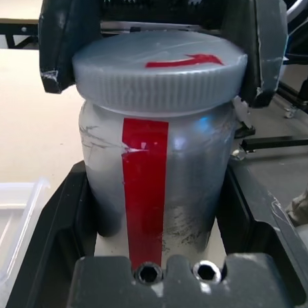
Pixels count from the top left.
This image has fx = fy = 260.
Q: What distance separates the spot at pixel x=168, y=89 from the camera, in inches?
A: It's roughly 2.7 in from the lens.
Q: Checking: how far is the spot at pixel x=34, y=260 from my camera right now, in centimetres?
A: Depth: 7.4 cm.
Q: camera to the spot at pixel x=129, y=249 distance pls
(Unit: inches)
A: Maybe 4.1 in.
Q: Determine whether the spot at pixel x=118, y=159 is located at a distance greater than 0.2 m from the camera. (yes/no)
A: no
